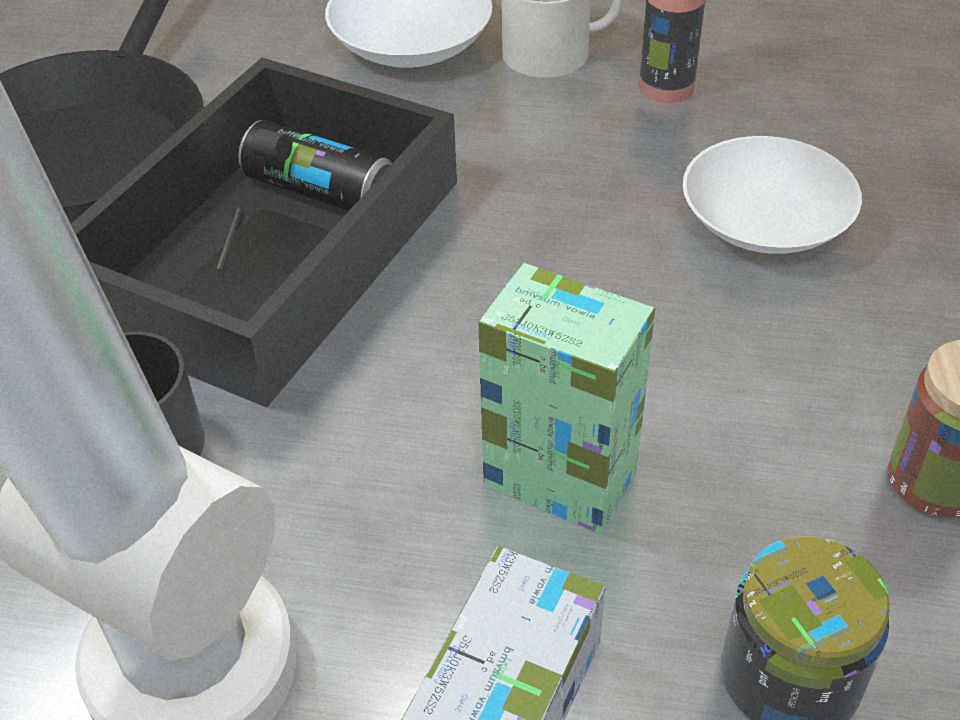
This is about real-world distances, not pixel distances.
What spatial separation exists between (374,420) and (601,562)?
0.672 feet

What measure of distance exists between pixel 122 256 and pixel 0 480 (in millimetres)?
221

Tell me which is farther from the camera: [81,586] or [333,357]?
[333,357]

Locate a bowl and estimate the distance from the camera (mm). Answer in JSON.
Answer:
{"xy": [771, 194], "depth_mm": 1066}

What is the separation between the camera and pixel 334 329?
3.180 ft

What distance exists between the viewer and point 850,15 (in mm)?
1270

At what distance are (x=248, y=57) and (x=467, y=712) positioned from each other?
2.612ft

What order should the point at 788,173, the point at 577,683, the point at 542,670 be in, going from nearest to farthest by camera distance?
the point at 542,670, the point at 577,683, the point at 788,173

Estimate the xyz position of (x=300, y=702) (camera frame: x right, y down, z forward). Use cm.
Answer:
(-11.1, 21.1, 74.8)

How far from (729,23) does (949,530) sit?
25.37 inches

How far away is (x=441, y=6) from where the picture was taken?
127.6cm

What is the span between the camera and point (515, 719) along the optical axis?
66.6 cm

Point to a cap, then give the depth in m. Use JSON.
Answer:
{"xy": [271, 144], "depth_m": 1.023}

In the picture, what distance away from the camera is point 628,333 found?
729mm

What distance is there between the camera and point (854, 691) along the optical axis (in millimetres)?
690

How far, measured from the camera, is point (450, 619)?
785mm

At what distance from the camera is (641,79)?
117.3cm

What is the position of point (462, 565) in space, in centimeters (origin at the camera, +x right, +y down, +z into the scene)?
(-1.2, 13.8, 81.4)

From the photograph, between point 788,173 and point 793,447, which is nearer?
point 793,447
